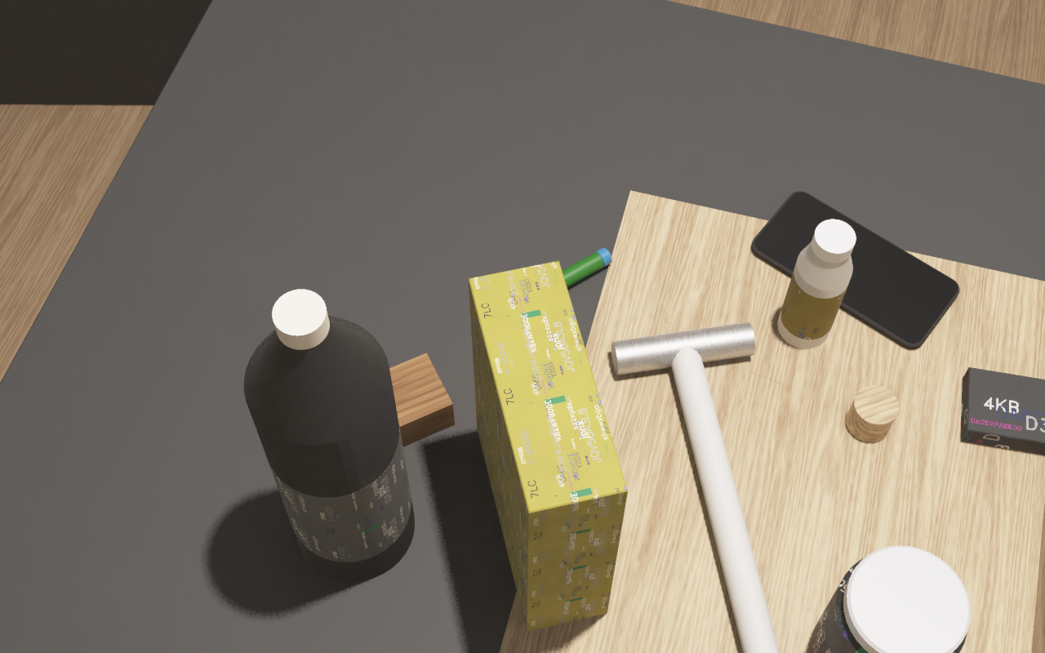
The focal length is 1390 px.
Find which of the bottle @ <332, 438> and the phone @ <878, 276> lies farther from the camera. The phone
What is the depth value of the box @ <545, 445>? 82.8cm
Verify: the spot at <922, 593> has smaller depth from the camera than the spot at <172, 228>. Yes
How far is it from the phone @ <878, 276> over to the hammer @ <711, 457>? 22.9cm
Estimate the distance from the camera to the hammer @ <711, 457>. 103.8cm
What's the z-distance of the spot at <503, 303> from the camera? 87.7cm
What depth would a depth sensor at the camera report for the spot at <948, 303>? 112.7cm
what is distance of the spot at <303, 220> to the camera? 117.8cm
